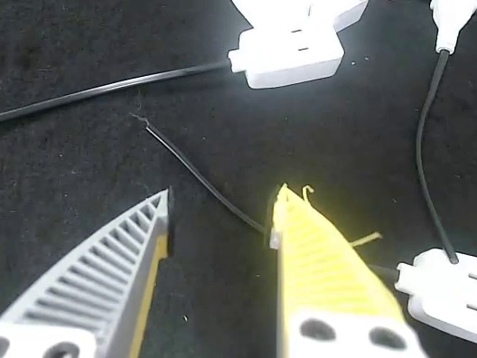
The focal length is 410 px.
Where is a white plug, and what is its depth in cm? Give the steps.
Position in the image: (453, 7)
Edge pixels: (430, 5), (465, 24)
Size in the image = √((465 - 430)² + (24 - 5)²) = 40 px
Real size ≈ 2.3 cm
Depth = focal length × real size / size in the image = 410 × 2.3 / 40 = 23.6 cm
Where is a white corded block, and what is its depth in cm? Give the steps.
Position in the image: (462, 298)
Edge pixels: (448, 332), (471, 256)
Size in the image = √((471 - 448)² + (332 - 256)²) = 79 px
Real size ≈ 3.1 cm
Depth = focal length × real size / size in the image = 410 × 3.1 / 79 = 16.1 cm
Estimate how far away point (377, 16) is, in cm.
24.5
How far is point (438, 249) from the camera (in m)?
0.17
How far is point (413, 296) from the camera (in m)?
0.17
